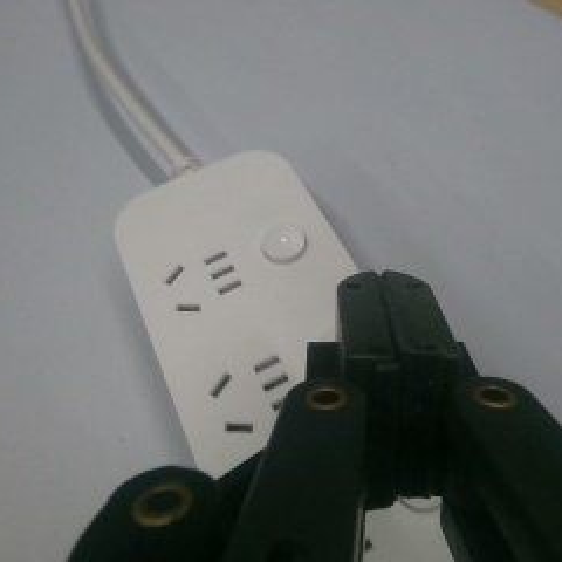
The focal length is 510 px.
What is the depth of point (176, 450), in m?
0.17
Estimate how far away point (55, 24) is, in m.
0.29
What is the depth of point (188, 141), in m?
0.24
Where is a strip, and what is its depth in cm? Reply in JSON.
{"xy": [221, 310], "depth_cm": 15.8}
